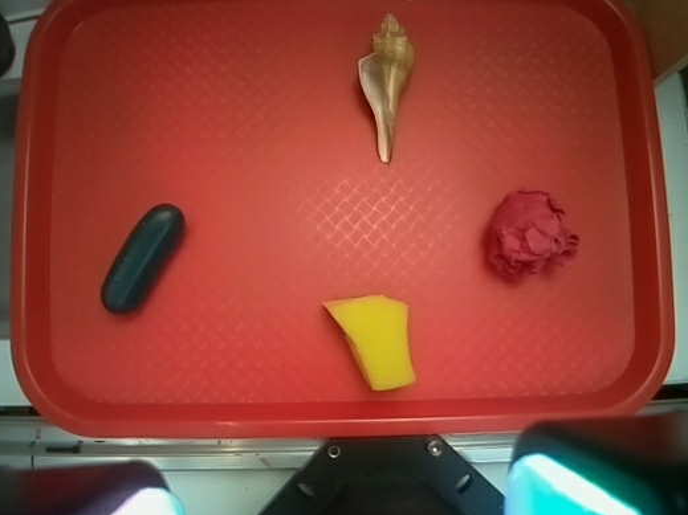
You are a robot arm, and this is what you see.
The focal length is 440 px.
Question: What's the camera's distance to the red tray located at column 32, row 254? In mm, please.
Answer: 268 mm

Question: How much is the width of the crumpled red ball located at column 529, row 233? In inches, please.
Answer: 1.9 in

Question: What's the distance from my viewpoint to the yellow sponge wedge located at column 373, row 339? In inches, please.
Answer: 9.9 in

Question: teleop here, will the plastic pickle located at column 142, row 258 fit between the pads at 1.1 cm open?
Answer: No

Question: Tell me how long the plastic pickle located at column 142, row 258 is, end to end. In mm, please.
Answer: 75 mm

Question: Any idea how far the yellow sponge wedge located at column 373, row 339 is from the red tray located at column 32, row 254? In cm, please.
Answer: 22.3 cm

